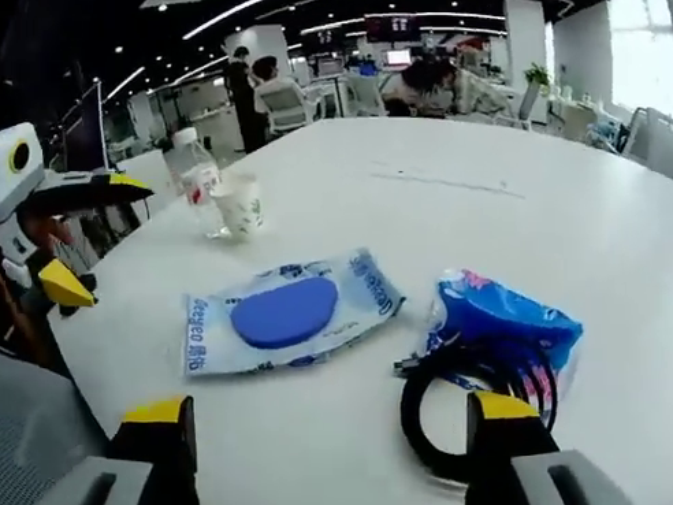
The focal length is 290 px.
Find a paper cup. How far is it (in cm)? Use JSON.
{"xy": [235, 195], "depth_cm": 36.7}
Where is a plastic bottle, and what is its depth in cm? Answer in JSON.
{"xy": [196, 170], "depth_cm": 37.6}
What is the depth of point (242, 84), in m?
2.953
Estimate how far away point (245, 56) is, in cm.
280.9
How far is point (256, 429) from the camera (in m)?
0.197
